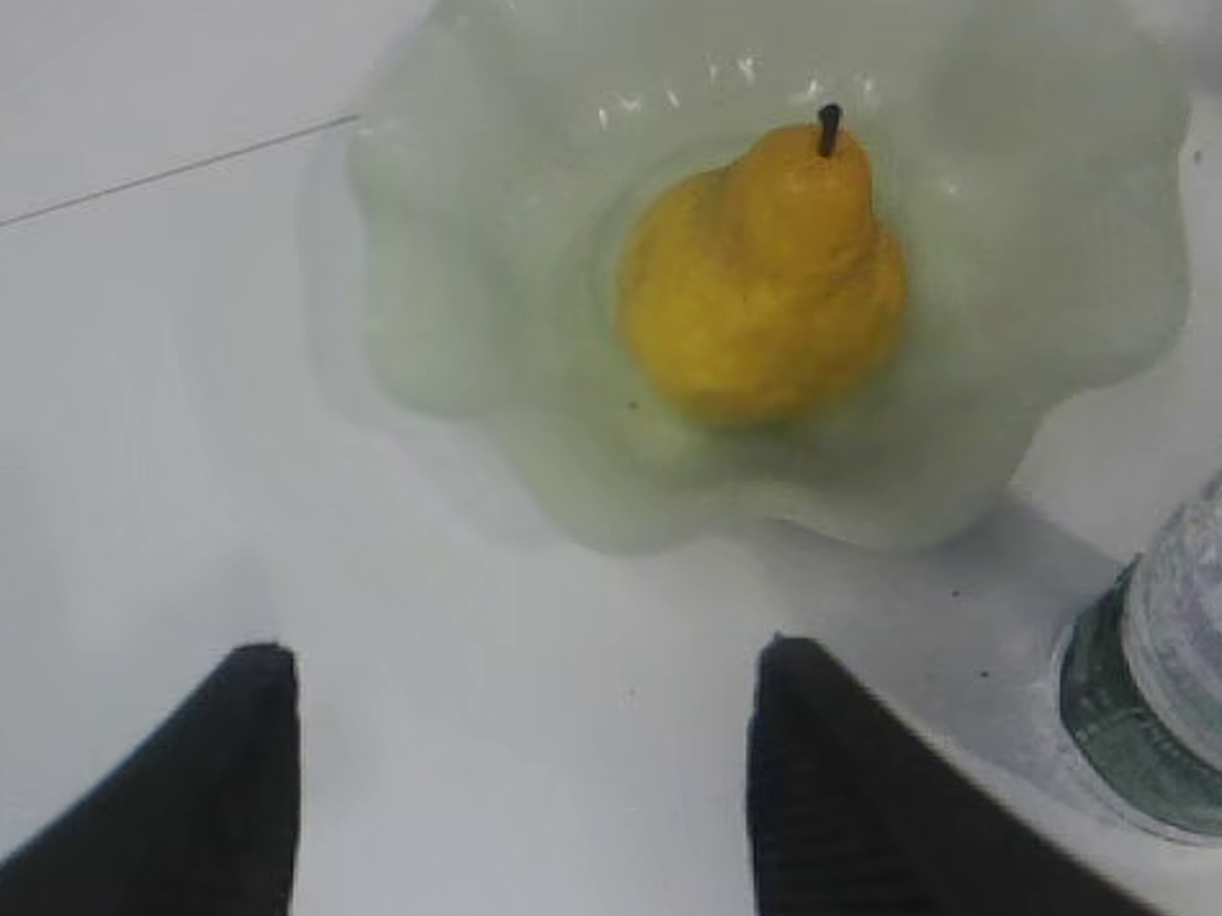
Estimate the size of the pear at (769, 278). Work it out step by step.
Physical span ≈ 7.4 cm
Edges: (619, 331), (893, 235)
Span in pixels = sqrt((893 - 619)^2 + (331 - 235)^2) = 290 px
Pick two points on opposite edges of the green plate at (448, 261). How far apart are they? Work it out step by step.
Physical span ≈ 21.1 cm
Edges: (359, 210), (1177, 193)
Span in pixels = sqrt((1177 - 359)^2 + (210 - 193)^2) = 818 px
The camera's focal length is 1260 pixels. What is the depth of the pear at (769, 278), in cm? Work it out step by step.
Distance = focal length * physical span / span in pixels = 1260 * 7.4 / 290 = 32.2 cm
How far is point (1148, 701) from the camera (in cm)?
23.7
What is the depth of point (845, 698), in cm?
10.4
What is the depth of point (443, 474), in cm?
37.0
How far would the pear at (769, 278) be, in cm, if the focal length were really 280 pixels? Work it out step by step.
Distance = focal length * physical span / span in pixels = 280 * 7.4 / 290 = 7.1 cm
